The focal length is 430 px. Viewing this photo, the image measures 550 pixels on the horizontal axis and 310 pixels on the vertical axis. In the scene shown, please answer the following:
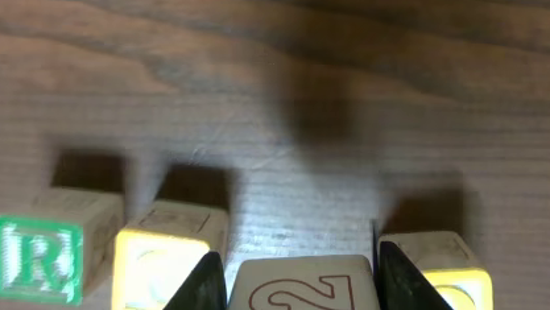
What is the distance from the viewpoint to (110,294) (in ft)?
0.566

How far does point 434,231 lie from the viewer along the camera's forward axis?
15.5 centimetres

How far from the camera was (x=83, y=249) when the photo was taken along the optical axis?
138 mm

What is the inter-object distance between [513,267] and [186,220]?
0.119 meters

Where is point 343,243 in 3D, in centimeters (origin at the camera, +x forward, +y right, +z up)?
(15.9, 2.5, -3.2)

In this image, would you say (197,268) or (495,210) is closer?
(197,268)

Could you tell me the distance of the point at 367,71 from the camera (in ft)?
0.480

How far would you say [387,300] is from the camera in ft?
0.269

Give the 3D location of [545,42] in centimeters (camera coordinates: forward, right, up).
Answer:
(13.9, 9.1, 3.8)

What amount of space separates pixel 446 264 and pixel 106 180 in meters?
0.123

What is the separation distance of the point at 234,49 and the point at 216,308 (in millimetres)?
93

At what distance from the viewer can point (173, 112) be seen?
156mm

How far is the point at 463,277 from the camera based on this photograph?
0.415ft

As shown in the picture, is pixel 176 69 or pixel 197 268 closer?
pixel 197 268

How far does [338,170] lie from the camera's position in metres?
0.154

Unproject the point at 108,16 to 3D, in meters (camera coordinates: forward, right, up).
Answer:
(0.151, -0.059, 0.049)

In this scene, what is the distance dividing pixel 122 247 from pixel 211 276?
0.202 ft

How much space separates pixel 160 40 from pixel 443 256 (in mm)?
120

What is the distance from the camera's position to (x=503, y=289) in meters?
0.157
